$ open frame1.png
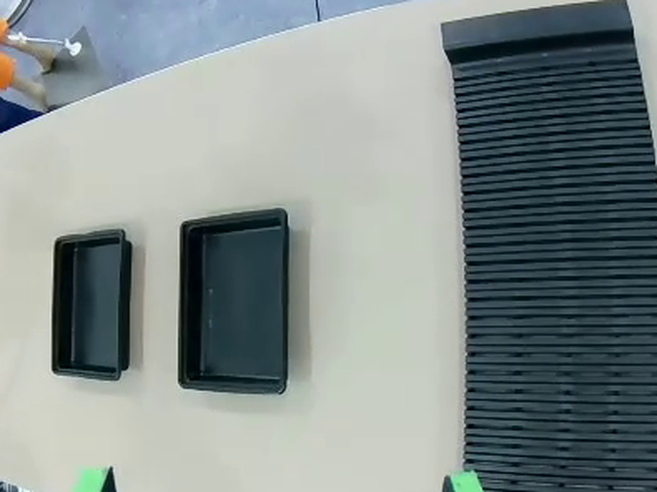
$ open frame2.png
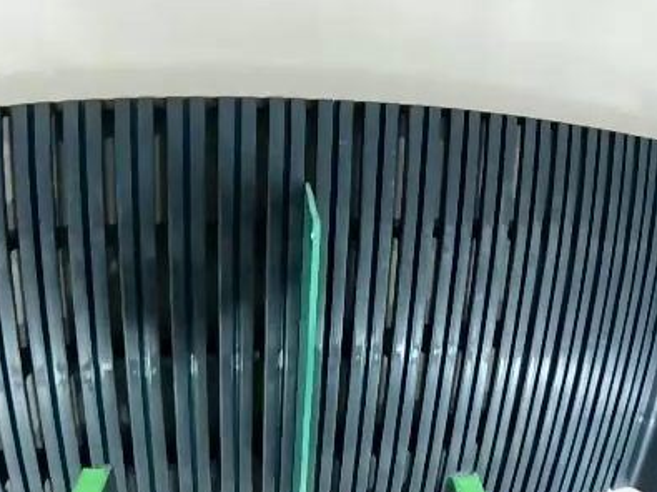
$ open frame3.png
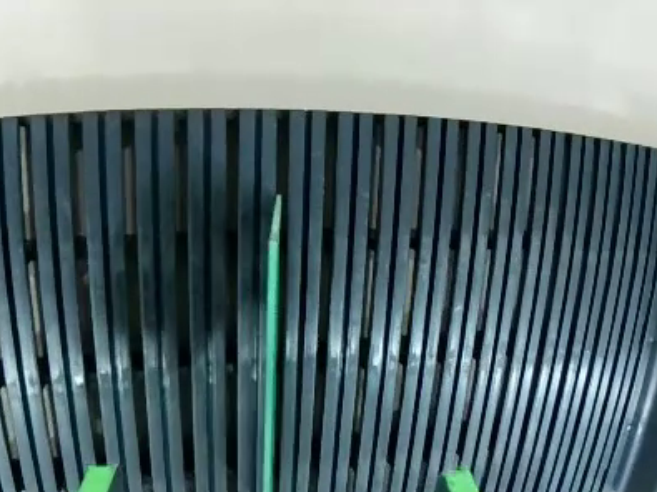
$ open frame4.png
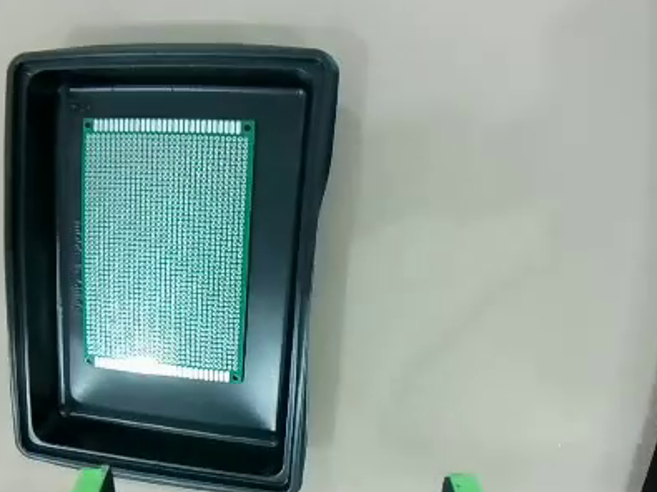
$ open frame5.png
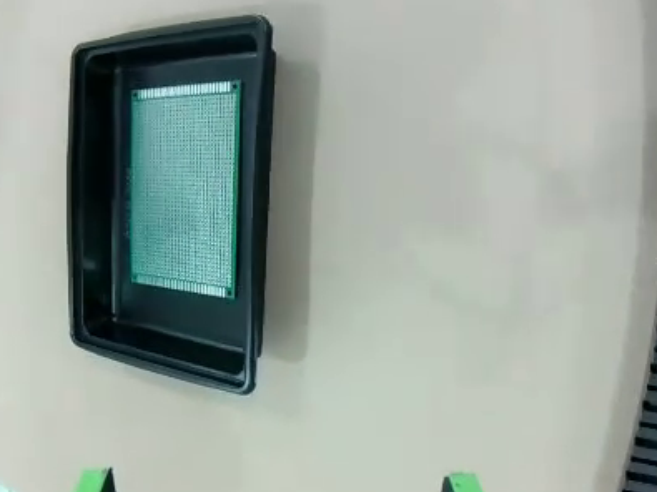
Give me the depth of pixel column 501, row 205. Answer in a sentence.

The depth of pixel column 501, row 205 is 258 mm.

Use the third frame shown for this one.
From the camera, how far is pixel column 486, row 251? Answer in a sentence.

The distance between the lens and pixel column 486, row 251 is 215 mm.

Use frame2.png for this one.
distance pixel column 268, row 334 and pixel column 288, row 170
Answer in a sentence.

Going straight from pixel column 268, row 334 to pixel column 288, row 170 covers 56 mm.

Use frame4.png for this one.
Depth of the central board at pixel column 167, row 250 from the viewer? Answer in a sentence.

The camera is separated from the central board at pixel column 167, row 250 by 260 mm.

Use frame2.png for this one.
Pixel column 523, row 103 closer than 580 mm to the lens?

Yes.

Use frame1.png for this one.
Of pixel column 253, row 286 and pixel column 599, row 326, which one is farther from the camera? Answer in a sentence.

Between pixel column 599, row 326 and pixel column 253, row 286, the object deeper in the scene is pixel column 253, row 286.

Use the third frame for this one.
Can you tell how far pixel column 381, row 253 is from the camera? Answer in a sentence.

Pixel column 381, row 253 is at a depth of 202 mm.

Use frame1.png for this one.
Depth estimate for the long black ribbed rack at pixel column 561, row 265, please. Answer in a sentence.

Seen from the camera, the long black ribbed rack at pixel column 561, row 265 lies at a depth of 484 mm.

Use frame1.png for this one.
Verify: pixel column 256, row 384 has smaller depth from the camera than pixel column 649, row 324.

No.

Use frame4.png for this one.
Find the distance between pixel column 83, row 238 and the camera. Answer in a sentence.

Pixel column 83, row 238 appears at a camera distance of 261 mm.

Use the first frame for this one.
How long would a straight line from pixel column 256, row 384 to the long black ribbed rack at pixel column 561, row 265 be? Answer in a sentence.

Pixel column 256, row 384 and the long black ribbed rack at pixel column 561, row 265 are 321 mm apart.

